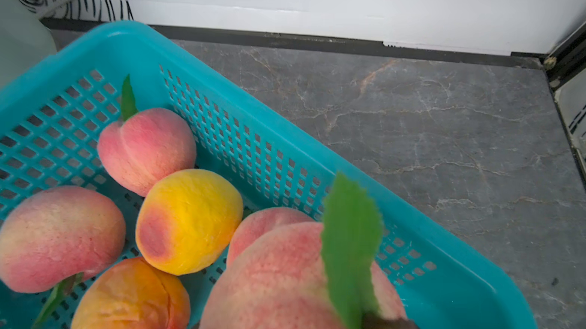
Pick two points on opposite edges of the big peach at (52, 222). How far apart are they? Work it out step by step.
Actual size ≈ 6.4 cm
Opposite edges: (44, 190), (68, 276)
Apparent size = √((68 − 44)² + (276 − 190)²) = 89 px
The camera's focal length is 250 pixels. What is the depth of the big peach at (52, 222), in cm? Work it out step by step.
Distance = focal length × actual size ÷ apparent size = 250 × 6.4 ÷ 89 = 18.0 cm
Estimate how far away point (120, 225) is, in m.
0.211
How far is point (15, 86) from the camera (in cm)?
18.1
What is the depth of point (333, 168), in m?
0.156
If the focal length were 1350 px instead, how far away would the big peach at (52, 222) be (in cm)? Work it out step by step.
Distance = focal length × actual size ÷ apparent size = 1350 × 6.4 ÷ 89 = 97.1 cm
